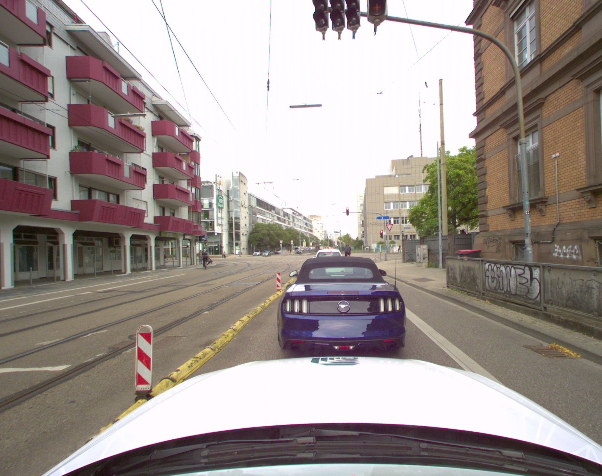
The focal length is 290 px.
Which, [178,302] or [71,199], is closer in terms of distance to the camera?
[178,302]

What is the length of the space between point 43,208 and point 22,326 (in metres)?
10.9

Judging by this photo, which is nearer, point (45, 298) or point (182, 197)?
point (45, 298)

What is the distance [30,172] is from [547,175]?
22.5 m

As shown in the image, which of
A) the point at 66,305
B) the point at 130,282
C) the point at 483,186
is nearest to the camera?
the point at 66,305

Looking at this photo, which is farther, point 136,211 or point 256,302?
point 136,211

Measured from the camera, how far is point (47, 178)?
15.7 metres

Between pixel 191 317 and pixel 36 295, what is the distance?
10.8 meters

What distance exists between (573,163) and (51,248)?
28346mm

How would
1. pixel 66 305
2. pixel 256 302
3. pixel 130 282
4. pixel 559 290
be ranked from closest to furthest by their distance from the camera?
pixel 559 290 → pixel 256 302 → pixel 66 305 → pixel 130 282

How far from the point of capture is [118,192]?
2254cm

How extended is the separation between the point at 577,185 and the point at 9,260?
73.7 ft

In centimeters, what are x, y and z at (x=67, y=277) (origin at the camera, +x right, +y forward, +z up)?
(-1316, 1794, -227)

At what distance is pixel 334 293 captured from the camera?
3603 millimetres

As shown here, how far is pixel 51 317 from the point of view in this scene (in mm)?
7917

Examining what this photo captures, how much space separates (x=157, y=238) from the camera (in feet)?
95.5

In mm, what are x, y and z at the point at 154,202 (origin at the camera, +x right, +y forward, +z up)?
(-12586, 26873, 3030)

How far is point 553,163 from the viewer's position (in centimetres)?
784

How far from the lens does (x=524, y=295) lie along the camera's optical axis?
5387 mm

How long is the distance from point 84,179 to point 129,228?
4.97m

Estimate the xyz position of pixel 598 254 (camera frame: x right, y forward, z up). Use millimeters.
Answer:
(7323, 6334, -396)

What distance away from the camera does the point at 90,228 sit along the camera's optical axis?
19863 millimetres

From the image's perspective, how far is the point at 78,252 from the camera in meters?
23.8
